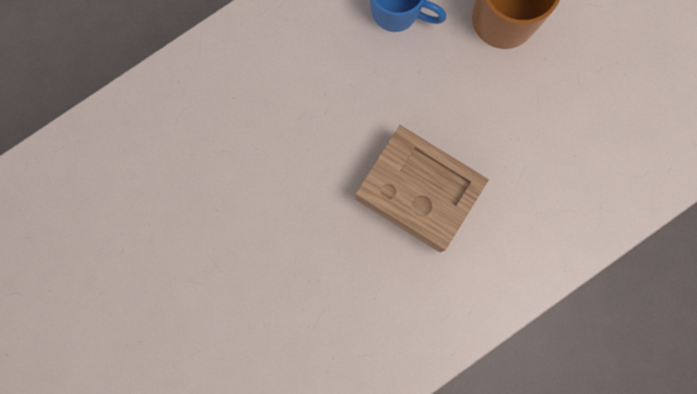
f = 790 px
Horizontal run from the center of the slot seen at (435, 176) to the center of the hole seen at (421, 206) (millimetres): 41
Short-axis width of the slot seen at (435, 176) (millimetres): 37
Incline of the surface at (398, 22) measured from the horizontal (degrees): 88
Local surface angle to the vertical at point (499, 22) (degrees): 1
